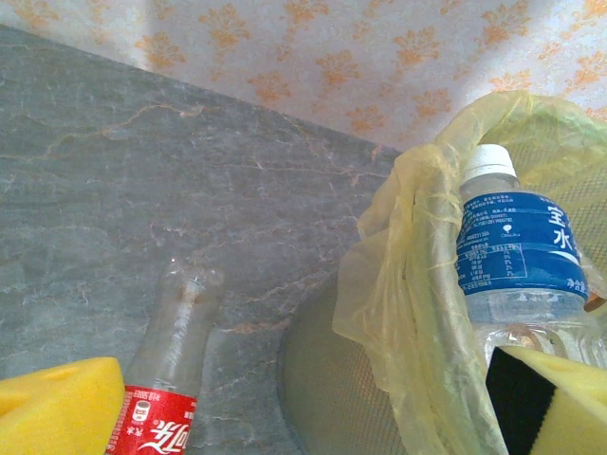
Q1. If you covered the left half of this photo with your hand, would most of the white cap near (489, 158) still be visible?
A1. Yes.

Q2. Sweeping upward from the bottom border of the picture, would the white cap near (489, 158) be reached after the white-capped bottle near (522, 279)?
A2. Yes.

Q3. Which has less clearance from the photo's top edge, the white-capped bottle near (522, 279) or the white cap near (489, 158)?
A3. The white cap.

